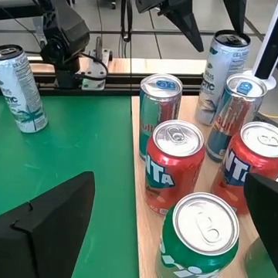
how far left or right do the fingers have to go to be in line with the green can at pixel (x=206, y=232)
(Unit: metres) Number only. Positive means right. 0.036
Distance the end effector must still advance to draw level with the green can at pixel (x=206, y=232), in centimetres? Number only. 6.2
